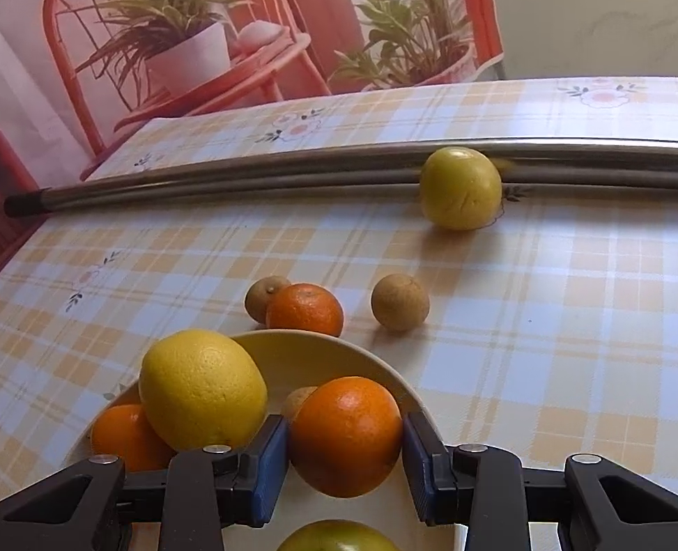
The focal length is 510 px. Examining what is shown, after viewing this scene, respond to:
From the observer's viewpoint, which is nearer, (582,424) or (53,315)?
(582,424)

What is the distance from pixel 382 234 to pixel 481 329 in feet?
0.323

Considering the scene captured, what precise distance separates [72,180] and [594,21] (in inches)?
47.85

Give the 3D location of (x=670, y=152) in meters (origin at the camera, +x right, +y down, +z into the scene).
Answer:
(0.179, -0.069, 0.236)

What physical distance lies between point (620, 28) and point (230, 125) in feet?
3.545

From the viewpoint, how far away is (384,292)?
0.794 feet

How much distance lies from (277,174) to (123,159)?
0.324 metres

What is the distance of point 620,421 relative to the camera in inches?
6.93

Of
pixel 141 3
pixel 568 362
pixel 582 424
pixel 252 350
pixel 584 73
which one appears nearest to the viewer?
pixel 582 424

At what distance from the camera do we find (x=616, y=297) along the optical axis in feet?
0.715

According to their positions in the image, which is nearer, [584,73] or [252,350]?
[252,350]

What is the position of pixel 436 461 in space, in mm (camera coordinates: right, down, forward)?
(20, 38, 101)

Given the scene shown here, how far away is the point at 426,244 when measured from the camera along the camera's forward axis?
29.1 cm

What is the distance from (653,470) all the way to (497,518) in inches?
5.13

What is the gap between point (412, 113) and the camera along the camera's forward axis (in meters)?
0.418

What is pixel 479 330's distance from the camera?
0.235 metres

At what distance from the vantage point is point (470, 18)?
1038mm

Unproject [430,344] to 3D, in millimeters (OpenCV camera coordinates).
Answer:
(43, 32, 239)

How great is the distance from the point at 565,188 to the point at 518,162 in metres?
0.033

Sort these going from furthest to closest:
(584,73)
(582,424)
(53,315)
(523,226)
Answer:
(584,73), (53,315), (523,226), (582,424)

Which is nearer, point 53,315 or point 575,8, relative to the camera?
point 53,315

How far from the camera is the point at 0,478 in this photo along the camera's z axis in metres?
0.270

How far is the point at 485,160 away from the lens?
10.49 inches
